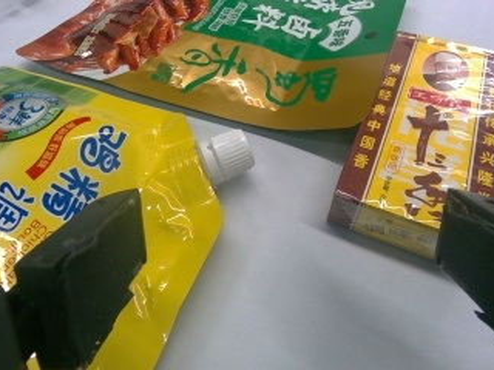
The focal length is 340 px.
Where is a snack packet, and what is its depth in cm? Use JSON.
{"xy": [272, 63], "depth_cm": 19.9}
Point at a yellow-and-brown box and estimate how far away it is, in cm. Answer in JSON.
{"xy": [429, 137], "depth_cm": 14.6}
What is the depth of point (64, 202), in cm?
14.0
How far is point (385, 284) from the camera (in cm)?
13.8
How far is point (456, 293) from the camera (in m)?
0.135
